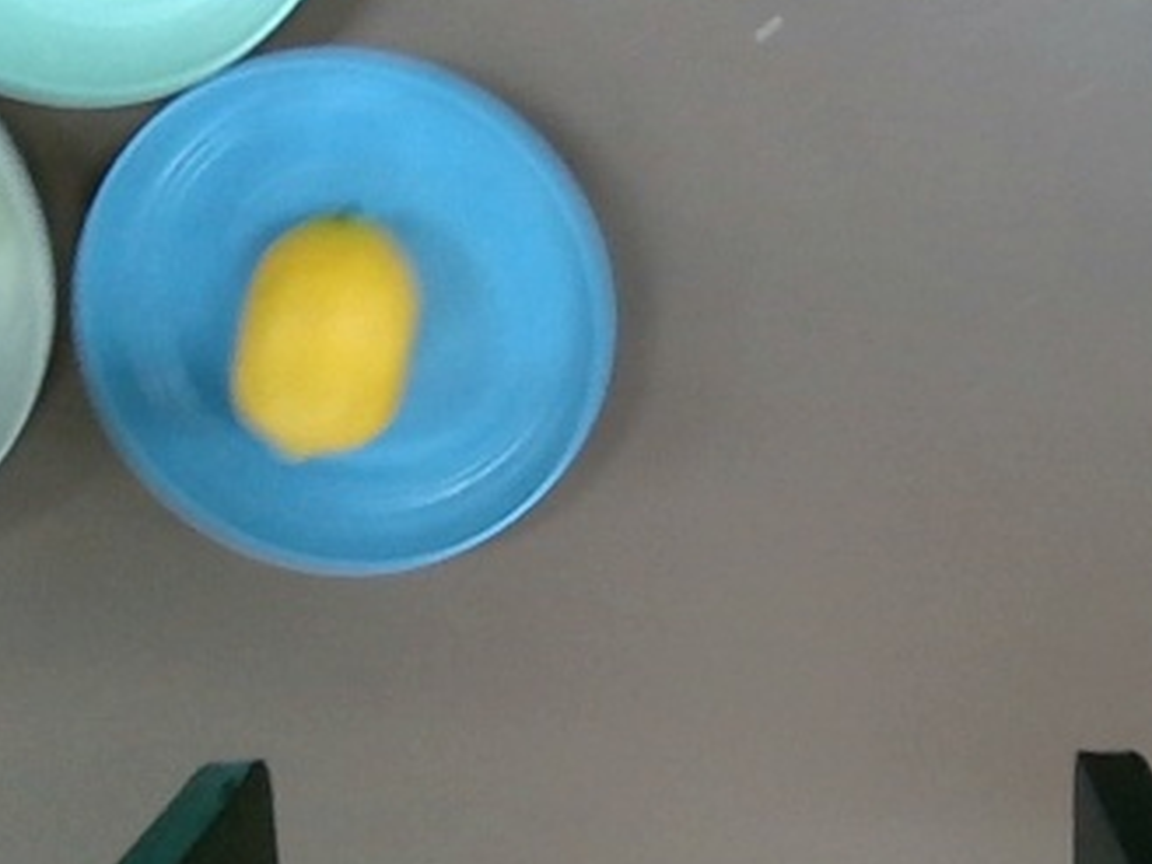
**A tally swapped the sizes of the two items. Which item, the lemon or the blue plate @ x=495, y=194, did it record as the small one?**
The blue plate.

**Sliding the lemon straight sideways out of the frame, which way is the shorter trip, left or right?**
Left.

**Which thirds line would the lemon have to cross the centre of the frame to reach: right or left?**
Right.

